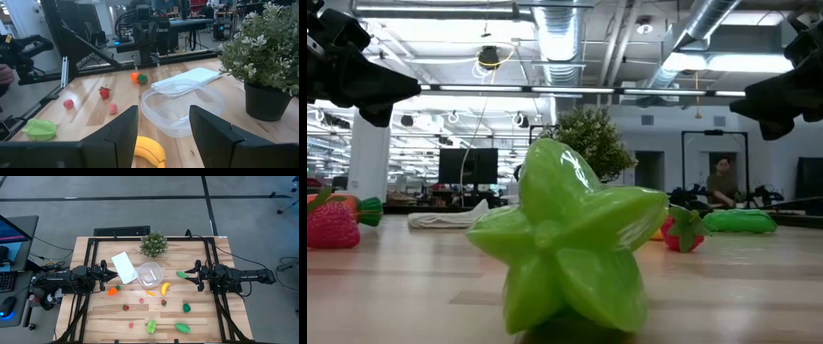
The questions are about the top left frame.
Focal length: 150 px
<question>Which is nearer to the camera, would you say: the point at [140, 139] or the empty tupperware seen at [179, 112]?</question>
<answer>The point at [140, 139] is in front.</answer>
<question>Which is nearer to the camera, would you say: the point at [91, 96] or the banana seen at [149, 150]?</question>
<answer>The banana seen at [149, 150] is in front.</answer>
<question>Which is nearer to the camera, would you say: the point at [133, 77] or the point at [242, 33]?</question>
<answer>The point at [242, 33] is in front.</answer>
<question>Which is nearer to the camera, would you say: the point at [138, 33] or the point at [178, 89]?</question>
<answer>The point at [178, 89] is in front.</answer>
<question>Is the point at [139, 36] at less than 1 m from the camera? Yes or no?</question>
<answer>Yes</answer>
